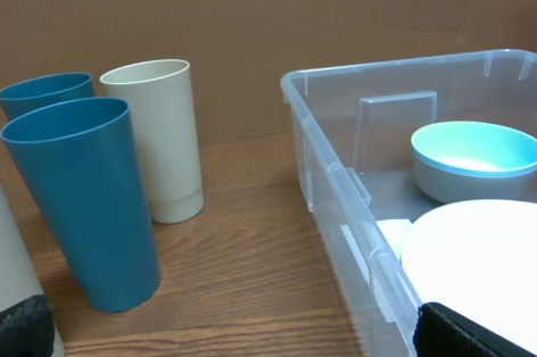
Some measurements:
Please find the distance between the container at 364,104 and the gripper's fingertips. A rough figure will do.
=> Approx. 15 inches.
What's the left-right separation from the fingertips to the blue cup at 71,144? A rough figure will do.
=> 4 inches left.
If we only count the gripper's forward direction, how far is the blue cup at 71,144 from the fingertips? A rough figure will do.
=> Approx. 6 inches.
